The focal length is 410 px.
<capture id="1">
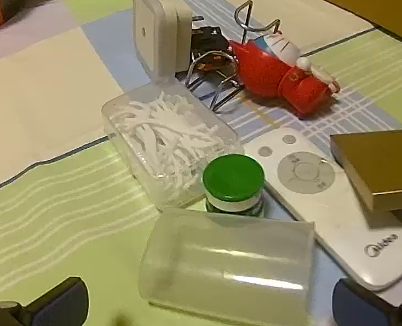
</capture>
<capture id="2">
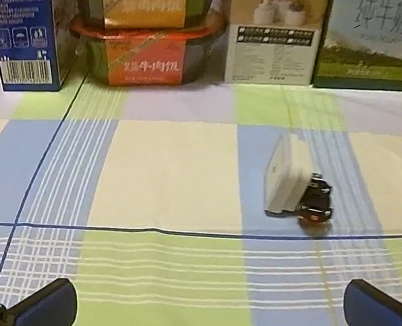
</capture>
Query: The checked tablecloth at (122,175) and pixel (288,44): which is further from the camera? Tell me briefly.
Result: Pixel (288,44), it's more distant.
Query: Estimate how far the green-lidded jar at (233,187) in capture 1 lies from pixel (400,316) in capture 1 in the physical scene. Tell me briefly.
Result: Approximately 115 mm.
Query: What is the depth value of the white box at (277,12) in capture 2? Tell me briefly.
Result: Close to 516 mm.
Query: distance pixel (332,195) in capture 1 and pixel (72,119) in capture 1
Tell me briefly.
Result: roughly 188 mm
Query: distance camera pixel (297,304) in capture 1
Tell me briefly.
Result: The depth is 169 mm.
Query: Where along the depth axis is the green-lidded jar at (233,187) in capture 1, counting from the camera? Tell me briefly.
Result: Maybe 197 mm.
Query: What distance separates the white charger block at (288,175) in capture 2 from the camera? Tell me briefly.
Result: It's roughly 357 mm from the lens.
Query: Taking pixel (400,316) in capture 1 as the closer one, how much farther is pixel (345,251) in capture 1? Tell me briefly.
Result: Pixel (345,251) in capture 1 sits 93 mm further back.
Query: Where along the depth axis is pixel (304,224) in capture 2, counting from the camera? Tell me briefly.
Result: The camera is 389 mm from pixel (304,224) in capture 2.
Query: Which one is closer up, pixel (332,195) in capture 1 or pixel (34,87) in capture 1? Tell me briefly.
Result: I'd say pixel (332,195) in capture 1.
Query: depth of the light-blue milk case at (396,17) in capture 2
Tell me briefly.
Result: Close to 523 mm.
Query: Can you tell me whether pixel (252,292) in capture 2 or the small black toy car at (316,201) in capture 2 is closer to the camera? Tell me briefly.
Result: Pixel (252,292) in capture 2 is in front.
